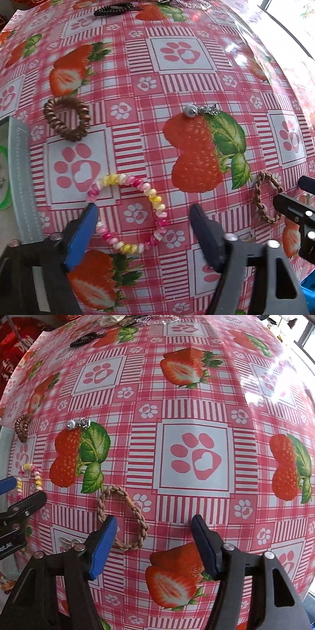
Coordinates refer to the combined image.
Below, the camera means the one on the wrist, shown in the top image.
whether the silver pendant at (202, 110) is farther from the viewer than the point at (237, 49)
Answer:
No.
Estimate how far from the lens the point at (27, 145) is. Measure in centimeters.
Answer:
Approximately 12.5 centimeters.
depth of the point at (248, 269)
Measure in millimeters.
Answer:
123 millimeters or so.
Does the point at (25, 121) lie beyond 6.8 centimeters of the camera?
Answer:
Yes.
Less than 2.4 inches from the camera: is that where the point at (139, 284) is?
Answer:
No.
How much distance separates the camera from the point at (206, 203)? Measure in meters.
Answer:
That's 0.132 meters.
